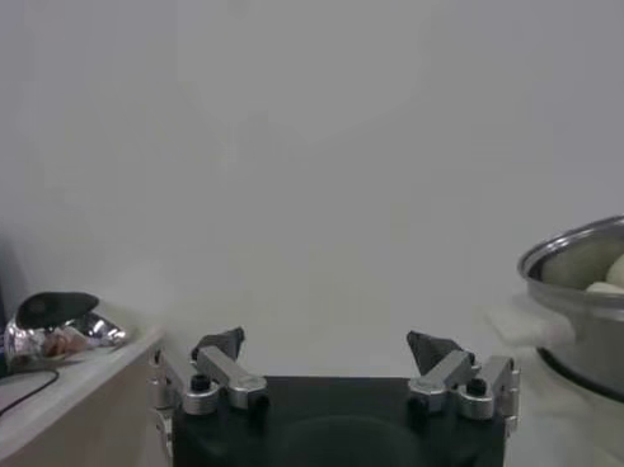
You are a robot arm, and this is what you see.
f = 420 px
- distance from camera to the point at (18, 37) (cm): 68
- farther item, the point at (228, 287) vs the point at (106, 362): point at (228, 287)
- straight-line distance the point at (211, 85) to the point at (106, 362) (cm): 43
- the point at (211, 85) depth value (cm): 65
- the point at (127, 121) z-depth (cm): 67
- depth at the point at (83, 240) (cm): 68
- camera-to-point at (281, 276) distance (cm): 65
